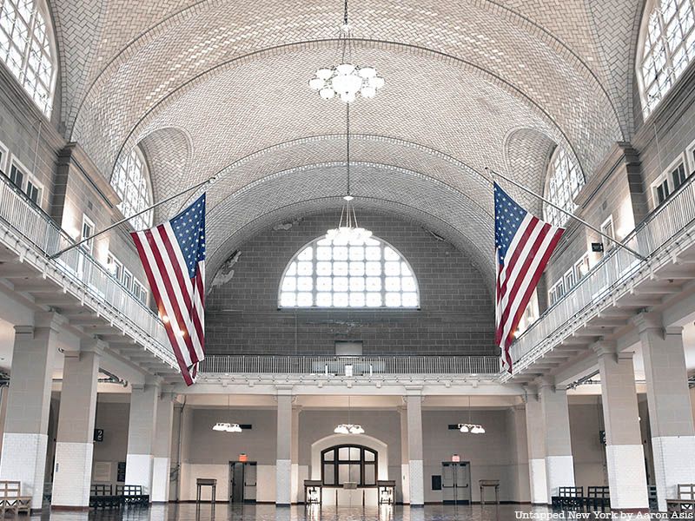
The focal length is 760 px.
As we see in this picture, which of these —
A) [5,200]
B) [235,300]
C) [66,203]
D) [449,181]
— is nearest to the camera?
[5,200]

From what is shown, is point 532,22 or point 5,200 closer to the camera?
point 5,200

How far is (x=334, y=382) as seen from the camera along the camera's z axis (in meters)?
31.5

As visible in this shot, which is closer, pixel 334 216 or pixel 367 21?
pixel 367 21

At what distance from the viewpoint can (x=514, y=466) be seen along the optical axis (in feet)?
119

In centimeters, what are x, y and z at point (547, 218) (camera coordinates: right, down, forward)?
(751, -158, 2848)

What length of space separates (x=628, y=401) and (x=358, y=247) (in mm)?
19387

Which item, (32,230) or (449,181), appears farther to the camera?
(449,181)

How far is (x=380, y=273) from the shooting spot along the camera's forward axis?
38219 millimetres

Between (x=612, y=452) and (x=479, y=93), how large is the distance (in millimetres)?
12120

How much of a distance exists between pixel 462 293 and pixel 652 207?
18.8m

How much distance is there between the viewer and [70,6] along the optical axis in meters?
19.1

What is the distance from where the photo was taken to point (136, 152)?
27.4 meters

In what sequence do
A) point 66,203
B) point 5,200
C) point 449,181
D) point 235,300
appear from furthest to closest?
1. point 235,300
2. point 449,181
3. point 66,203
4. point 5,200

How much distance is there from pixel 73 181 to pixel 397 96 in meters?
12.0

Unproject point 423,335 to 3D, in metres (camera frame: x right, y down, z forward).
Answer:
(3.73, 3.69, 37.28)

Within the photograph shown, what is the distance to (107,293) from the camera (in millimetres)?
21062

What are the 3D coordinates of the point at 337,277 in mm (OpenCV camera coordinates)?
(-502, 851, 38125)

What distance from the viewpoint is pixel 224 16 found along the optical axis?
21438mm

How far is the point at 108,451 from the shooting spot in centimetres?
3656

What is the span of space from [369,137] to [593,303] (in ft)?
44.8

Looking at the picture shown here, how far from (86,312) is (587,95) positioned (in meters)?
14.7

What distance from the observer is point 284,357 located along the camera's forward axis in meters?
36.0
